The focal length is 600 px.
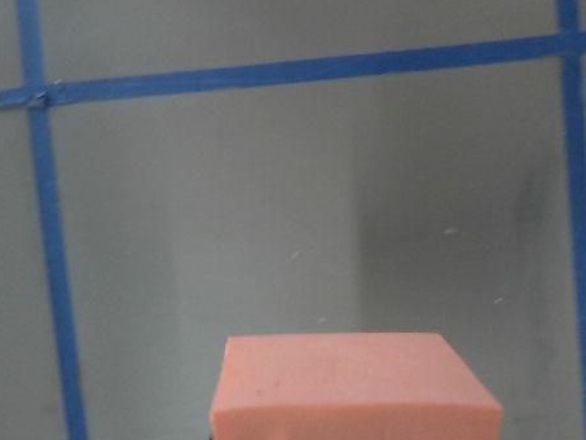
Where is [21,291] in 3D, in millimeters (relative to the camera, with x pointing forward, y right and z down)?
(282, -128, 34)

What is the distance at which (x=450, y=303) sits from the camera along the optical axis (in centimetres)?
27.4

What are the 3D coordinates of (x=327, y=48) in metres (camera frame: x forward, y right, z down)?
(0.272, 0.016, -0.077)

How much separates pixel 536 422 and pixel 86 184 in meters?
0.236

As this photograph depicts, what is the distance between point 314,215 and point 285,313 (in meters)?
0.048

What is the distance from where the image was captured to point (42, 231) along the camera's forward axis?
28.1 centimetres

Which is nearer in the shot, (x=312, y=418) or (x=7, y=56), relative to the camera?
(x=312, y=418)

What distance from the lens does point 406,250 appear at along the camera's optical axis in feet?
0.900

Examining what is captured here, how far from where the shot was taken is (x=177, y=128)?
0.907 feet

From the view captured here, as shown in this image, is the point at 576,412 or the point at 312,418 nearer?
the point at 312,418

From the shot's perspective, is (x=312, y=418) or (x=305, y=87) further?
(x=305, y=87)

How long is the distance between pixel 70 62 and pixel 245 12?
0.083 m

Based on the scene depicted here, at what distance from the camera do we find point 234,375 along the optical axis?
0.135m

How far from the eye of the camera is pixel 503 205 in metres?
0.272

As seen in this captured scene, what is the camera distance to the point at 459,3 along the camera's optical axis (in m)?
0.269

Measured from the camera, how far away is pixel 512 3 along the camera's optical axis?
0.881ft

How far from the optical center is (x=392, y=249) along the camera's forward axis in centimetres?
27.5

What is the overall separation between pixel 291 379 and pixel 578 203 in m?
0.194

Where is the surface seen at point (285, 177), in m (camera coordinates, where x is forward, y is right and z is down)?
(0.275, -0.004, -0.019)

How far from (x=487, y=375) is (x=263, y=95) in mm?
165
